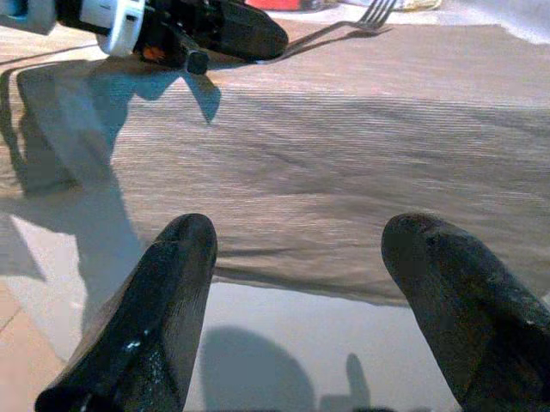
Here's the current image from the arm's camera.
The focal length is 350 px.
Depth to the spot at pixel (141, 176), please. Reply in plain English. From where the picture was taken, the spot at pixel (141, 176) is about 246 millimeters away.
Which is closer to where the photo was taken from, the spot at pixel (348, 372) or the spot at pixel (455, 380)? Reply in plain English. Between the spot at pixel (455, 380) and the spot at pixel (348, 372), the nearer to the camera turns out to be the spot at pixel (455, 380).
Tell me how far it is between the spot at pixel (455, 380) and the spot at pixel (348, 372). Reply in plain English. The spot at pixel (455, 380) and the spot at pixel (348, 372) sit about 368 millimeters from each other.
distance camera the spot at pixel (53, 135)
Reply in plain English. Measured from the camera, the spot at pixel (53, 135) is 237 millimeters away.
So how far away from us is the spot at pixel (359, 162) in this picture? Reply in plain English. The estimated depth of the spot at pixel (359, 162) from the camera is 219 millimeters.
